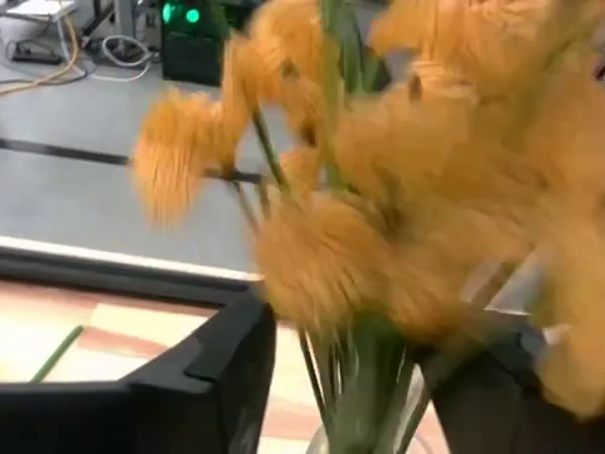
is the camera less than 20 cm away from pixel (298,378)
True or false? false
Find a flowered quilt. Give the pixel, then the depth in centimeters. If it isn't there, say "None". None
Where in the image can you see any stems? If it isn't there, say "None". (366,366)
